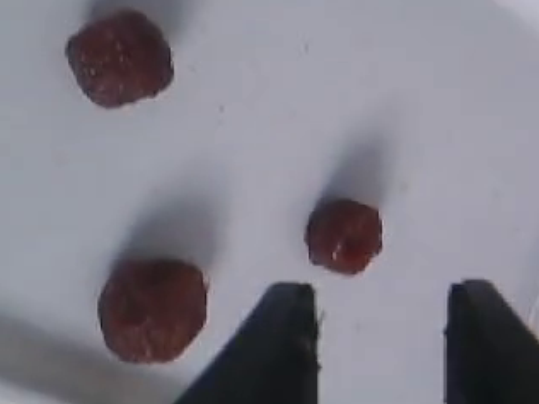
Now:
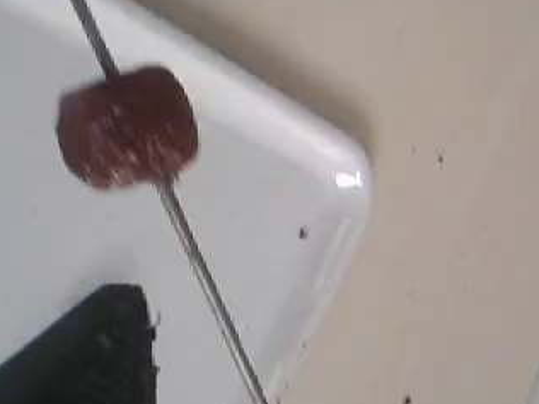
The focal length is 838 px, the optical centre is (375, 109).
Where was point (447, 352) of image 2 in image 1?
out of view
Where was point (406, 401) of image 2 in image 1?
out of view
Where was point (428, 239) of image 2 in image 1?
out of view
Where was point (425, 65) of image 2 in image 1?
out of view
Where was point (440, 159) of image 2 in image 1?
out of view
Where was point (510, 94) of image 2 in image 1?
out of view
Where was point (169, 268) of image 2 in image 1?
[430, 137]
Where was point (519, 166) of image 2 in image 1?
out of view
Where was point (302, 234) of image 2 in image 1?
out of view
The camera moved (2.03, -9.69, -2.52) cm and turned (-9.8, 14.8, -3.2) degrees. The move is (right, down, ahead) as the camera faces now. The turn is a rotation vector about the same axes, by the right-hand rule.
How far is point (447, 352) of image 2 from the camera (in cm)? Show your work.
Same point in image 1: out of view, so can't triangulate
Estimated depth ≈ 43.3 cm
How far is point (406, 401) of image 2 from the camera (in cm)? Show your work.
Same point in image 1: out of view, so can't triangulate
Estimated depth ≈ 42.2 cm
